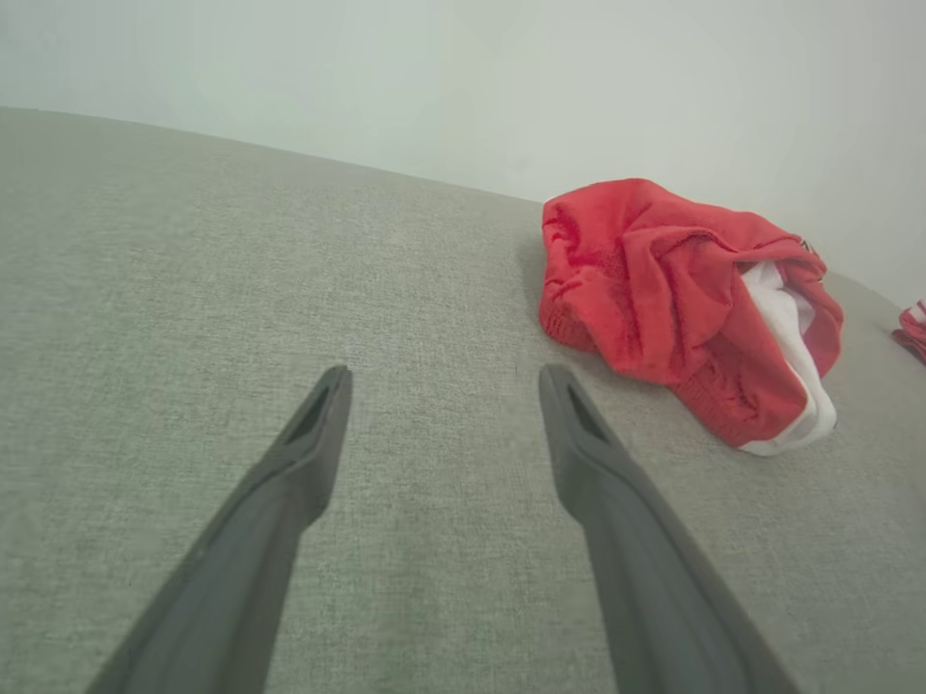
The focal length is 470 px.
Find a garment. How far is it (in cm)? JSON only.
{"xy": [682, 285], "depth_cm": 22.9}
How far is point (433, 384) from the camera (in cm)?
21.5
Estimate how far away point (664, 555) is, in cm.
6.3
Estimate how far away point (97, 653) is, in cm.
12.3
